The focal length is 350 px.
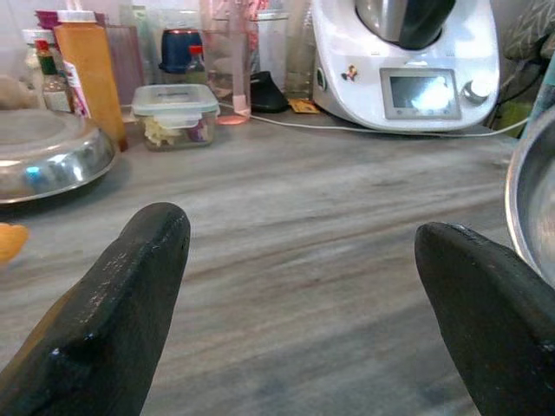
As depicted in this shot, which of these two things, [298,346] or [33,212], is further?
[33,212]

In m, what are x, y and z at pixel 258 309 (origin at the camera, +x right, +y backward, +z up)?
(-0.015, -0.236, -0.068)

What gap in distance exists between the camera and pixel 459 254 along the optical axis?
0.08 metres

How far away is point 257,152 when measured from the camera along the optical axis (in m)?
0.48

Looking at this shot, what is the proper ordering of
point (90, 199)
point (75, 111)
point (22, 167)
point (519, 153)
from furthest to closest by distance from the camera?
point (75, 111)
point (90, 199)
point (22, 167)
point (519, 153)

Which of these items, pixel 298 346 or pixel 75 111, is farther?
pixel 75 111

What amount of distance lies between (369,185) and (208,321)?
0.25m

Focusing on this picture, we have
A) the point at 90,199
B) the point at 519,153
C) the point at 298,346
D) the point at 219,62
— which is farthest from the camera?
the point at 219,62

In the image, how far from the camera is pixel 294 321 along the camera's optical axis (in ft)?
0.75

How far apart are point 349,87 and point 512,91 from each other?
526 mm

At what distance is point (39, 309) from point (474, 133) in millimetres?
624

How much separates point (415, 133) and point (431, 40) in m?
0.15

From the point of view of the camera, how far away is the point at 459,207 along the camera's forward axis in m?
0.37

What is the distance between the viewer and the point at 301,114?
63.5 cm

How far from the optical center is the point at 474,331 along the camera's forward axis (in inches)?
2.96

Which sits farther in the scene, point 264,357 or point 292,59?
point 292,59

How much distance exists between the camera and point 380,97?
0.53m

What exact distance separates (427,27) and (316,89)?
7.76 inches

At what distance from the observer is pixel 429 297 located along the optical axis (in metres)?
0.10

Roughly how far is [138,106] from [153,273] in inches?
16.46

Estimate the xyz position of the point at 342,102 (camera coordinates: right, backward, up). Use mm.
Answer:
(92, -524, 157)

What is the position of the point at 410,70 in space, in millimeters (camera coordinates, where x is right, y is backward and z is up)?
(203, -550, 216)

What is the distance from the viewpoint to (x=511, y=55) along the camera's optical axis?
0.80 metres
